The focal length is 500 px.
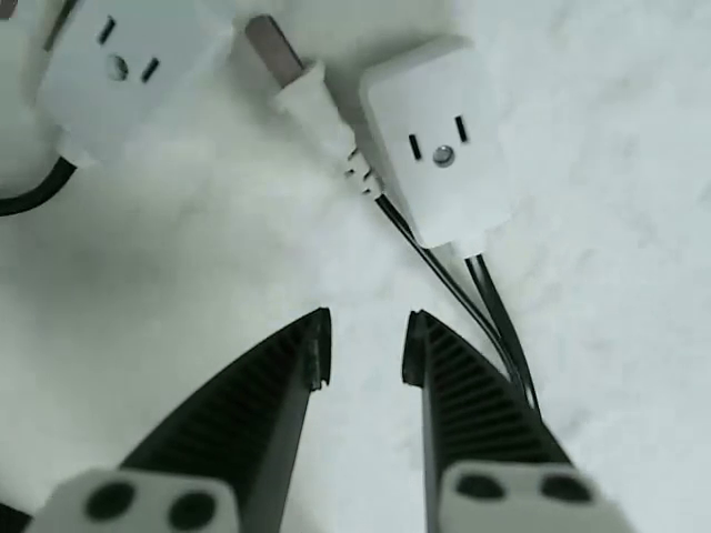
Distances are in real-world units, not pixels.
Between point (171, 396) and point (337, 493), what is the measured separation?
0.086 m

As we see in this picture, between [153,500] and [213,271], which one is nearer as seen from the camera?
[153,500]

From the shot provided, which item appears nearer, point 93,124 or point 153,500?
point 153,500

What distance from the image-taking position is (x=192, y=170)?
0.156m

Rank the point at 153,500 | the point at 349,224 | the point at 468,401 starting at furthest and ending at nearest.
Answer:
1. the point at 349,224
2. the point at 468,401
3. the point at 153,500

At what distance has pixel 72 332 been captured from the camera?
0.610 feet

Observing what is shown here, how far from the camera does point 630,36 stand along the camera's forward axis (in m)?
0.134

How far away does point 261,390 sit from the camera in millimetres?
105

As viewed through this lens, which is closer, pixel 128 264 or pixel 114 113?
pixel 114 113

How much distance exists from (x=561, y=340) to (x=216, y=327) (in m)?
0.124

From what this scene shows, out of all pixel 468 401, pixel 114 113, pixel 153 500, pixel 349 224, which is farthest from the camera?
pixel 349 224

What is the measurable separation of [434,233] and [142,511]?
0.348ft

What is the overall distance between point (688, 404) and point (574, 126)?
0.124 meters

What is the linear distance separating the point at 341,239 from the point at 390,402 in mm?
74

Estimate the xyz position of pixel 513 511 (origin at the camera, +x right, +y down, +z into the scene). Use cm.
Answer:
(2.3, 3.5, 7.1)

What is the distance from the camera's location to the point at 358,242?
166 millimetres

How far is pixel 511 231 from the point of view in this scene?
6.38 inches

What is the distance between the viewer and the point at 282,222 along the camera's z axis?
16.3 centimetres

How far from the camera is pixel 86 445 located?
0.214 m

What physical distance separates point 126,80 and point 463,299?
120 mm

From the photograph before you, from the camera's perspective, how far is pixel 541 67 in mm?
139

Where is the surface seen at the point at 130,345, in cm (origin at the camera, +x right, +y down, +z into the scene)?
(-8.1, 3.2, 18.8)

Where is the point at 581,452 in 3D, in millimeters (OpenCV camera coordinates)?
(95, 79, 208)
